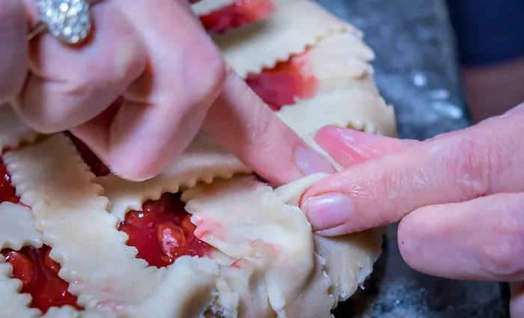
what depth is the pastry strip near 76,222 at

The depth of the pastry strip near 76,222 is 29.9 centimetres.

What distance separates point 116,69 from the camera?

The range from the camera to point 116,69 is 24.9 centimetres.

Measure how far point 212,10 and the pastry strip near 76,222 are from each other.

The estimated distance from the pastry strip near 76,222 to point 212,10 is 12.3 centimetres.

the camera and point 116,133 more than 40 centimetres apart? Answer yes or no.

No

